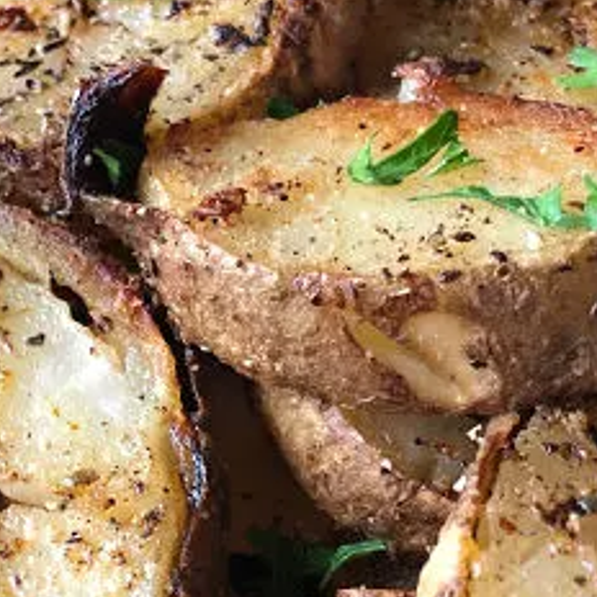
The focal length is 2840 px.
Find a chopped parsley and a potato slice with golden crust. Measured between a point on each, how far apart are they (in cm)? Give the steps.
Chopped parsley: at (413, 155), depth ≈ 26.7 cm
Potato slice with golden crust: at (436, 256), depth ≈ 25.9 cm
Difference across the image ≈ 1.0 cm
Depth difference = 26.7 - 25.9 = 0.8 cm
Straight-line distance = sqrt(difference across the image^2 + depth difference^2) = sqrt(1.0^2 + 0.8^2) = 1.3 cm
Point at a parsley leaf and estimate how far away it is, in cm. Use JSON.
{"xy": [551, 207], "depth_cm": 25.8}
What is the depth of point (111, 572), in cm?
26.6
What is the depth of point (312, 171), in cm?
27.1
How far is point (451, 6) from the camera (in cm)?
30.0
